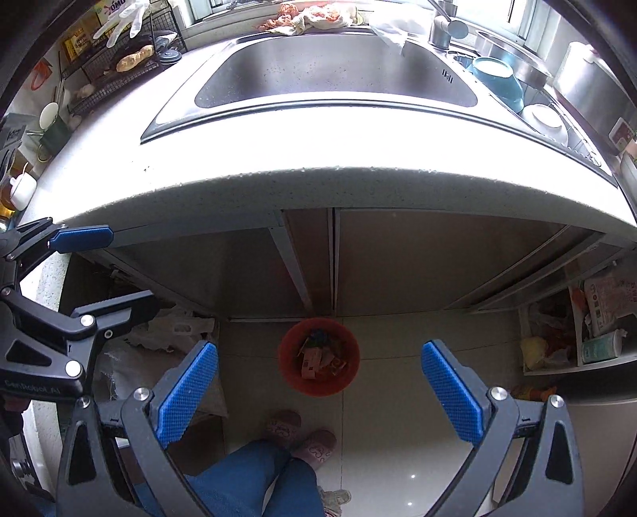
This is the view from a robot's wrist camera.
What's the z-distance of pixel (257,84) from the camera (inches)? approx. 16.3 inches
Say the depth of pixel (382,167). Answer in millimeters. approx. 177 millimeters
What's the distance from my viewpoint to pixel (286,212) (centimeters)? approx. 25.0 centimeters
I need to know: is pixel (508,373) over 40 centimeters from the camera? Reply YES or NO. YES
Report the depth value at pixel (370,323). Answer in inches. approx. 31.7 inches
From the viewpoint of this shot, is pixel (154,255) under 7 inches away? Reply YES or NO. NO
